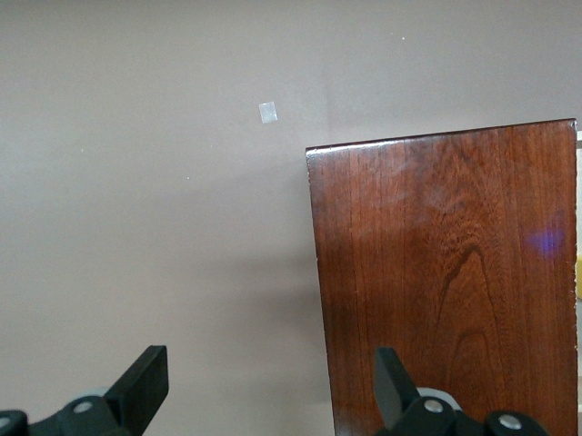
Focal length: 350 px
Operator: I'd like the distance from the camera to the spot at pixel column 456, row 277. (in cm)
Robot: approximately 35.4 cm
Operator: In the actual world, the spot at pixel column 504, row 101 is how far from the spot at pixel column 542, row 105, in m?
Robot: approximately 0.056 m
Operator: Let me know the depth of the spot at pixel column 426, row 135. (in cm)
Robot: approximately 34.0 cm
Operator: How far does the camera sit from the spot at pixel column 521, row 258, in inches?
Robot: approximately 13.6 in
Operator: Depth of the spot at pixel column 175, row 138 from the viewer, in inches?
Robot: approximately 22.2 in
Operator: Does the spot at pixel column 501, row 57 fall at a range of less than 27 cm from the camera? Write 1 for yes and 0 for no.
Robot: 0
